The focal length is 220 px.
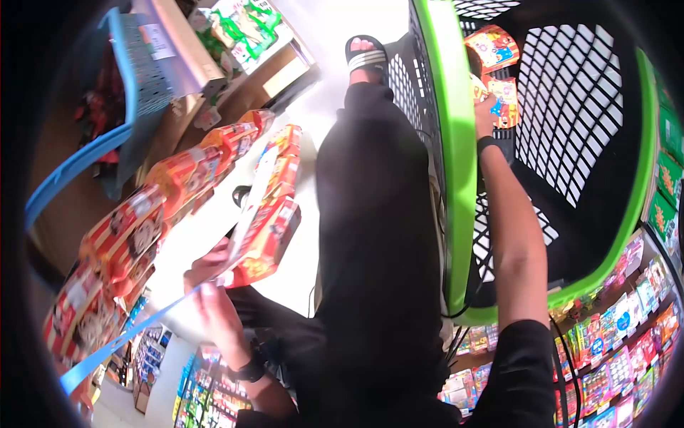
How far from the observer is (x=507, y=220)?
0.230m

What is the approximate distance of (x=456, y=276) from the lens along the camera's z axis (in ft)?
0.731

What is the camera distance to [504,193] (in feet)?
0.800

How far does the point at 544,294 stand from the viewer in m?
0.168

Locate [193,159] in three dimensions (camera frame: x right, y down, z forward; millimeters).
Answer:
(-239, -91, 228)

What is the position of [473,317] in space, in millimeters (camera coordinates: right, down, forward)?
(159, 134, 267)

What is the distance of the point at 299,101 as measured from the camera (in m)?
0.589

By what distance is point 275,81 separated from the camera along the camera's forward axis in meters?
0.439

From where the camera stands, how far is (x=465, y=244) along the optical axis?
0.197 m

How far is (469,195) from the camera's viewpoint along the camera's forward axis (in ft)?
0.537

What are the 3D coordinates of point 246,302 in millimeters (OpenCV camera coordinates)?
(-286, 191, 457)

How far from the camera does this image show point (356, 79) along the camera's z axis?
46.9 centimetres
